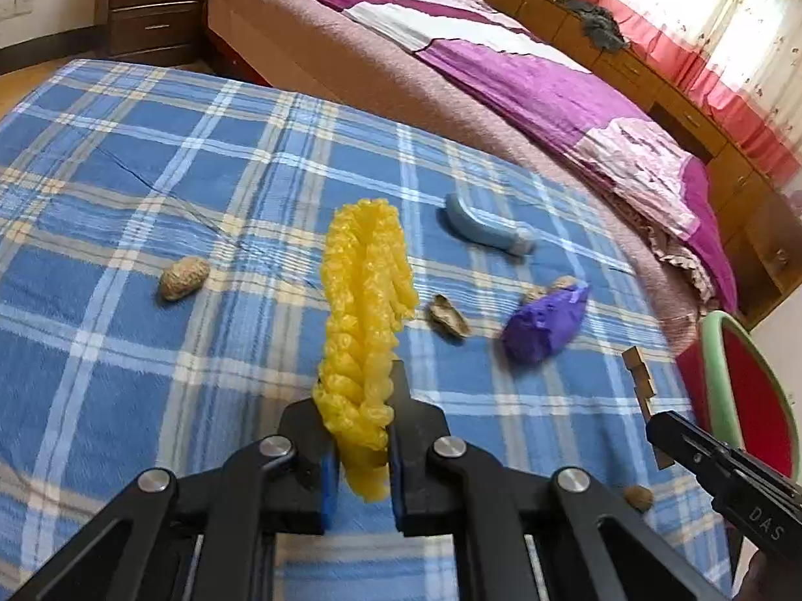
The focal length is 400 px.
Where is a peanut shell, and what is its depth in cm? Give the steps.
Location: (448, 317)
Edge pixels: (430, 301), (465, 339)
Size in pixels = √((465 - 430)² + (339 - 301)²) = 52 px
Real size ≈ 2.7 cm
Depth = focal length · real size / size in pixels = 400 · 2.7 / 52 = 20.8 cm
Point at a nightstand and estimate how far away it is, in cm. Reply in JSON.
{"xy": [152, 0], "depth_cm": 106.9}
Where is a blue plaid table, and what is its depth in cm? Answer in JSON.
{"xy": [48, 358], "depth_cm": 12.1}
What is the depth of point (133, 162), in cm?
20.5
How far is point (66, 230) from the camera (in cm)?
15.9
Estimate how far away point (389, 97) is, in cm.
83.8
